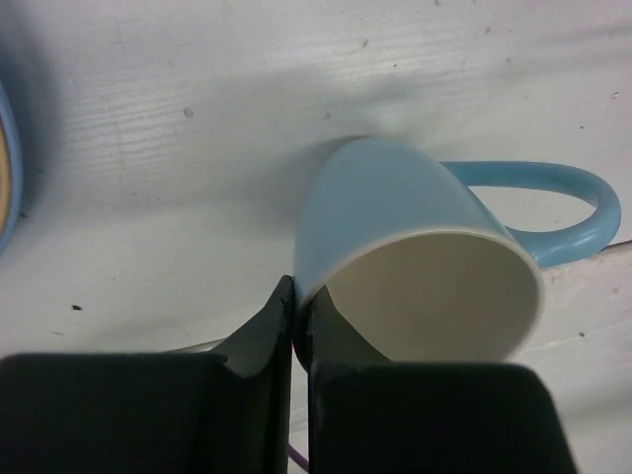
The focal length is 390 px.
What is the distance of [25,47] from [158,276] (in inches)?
4.81

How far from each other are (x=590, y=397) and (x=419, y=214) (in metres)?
0.43

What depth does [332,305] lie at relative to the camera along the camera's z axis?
0.367 ft

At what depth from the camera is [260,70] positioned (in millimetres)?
172

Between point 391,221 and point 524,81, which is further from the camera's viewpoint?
point 524,81

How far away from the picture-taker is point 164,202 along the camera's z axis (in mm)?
197

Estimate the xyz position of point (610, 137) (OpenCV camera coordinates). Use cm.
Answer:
(17.6, -6.2, 23.1)

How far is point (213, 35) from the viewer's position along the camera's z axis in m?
0.16

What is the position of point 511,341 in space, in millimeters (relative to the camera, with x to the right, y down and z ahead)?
(69, 37, 140)

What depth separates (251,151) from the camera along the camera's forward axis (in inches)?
7.54

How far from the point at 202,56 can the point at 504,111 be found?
15.6cm

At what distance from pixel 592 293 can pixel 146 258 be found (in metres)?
0.34

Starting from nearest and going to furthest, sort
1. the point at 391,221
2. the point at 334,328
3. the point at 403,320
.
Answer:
the point at 334,328 → the point at 391,221 → the point at 403,320

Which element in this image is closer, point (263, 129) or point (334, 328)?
point (334, 328)

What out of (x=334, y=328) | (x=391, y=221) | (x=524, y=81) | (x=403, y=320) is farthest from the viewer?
(x=524, y=81)

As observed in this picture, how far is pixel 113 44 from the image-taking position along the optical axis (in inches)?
6.13

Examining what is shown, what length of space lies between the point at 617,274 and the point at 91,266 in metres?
0.37

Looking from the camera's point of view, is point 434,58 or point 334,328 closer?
point 334,328

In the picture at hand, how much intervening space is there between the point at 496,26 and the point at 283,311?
17.1 centimetres

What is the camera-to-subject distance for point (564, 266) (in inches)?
11.26

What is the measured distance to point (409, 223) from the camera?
0.375 ft

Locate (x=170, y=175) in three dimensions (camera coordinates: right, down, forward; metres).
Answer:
(-0.075, -0.032, 0.190)

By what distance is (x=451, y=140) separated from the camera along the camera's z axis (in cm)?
21.1
